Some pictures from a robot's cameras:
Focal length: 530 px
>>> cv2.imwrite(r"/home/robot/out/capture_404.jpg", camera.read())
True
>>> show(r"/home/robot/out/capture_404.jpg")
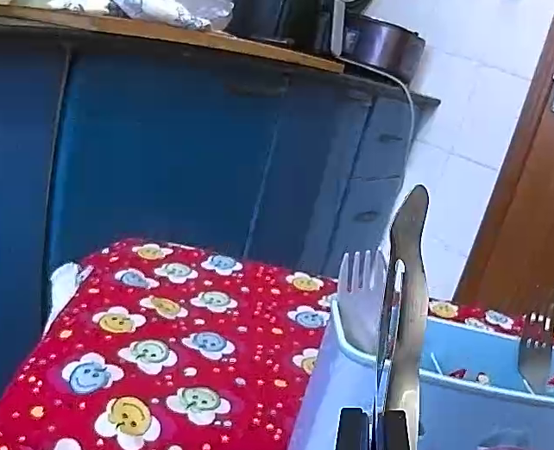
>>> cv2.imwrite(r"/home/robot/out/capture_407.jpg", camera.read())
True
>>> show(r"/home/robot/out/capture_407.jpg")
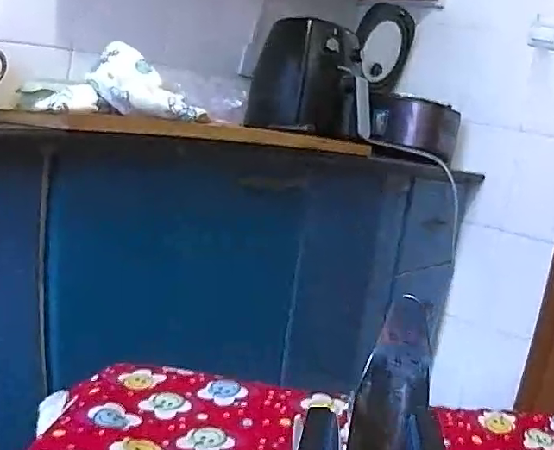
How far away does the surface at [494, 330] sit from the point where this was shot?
about 145.7 centimeters
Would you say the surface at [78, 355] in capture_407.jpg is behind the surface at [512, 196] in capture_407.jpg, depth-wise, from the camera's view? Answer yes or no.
no
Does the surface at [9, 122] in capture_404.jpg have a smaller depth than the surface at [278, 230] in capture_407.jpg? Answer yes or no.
yes
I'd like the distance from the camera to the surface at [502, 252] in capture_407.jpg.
about 143.7 centimeters
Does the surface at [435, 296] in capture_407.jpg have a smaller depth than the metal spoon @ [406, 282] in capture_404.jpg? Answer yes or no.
no
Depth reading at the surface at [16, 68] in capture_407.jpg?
about 94.0 centimeters
